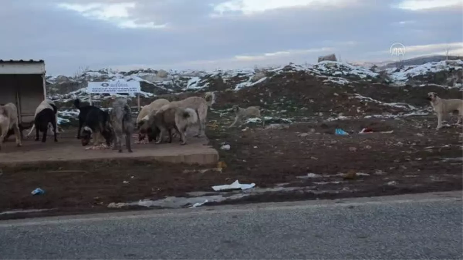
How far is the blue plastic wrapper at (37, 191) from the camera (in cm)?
896.1
